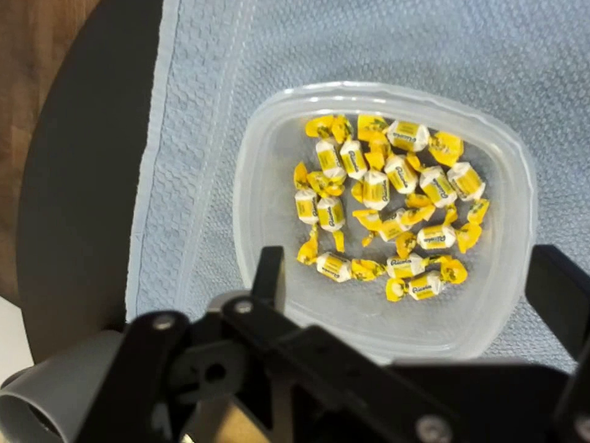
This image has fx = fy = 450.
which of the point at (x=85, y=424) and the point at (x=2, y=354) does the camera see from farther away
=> That would be the point at (x=2, y=354).
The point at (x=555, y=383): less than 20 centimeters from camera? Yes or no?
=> yes
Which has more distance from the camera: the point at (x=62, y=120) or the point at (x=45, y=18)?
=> The point at (x=45, y=18) is further.
